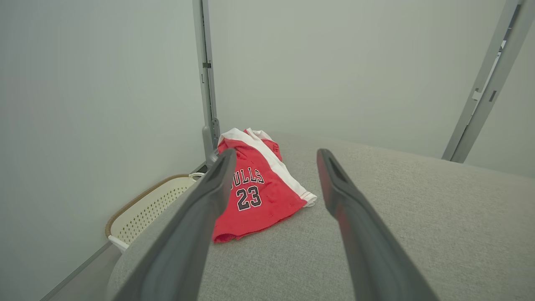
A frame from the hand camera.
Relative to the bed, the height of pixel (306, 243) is 0 millimeters.
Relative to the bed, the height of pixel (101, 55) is 203 millimeters.
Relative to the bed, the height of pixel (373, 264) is 179 millimeters.
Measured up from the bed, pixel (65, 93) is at 139 millimeters.
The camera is 237 millimeters above the bed.
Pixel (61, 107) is 113 millimeters above the bed.
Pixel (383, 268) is 180 millimeters above the bed.
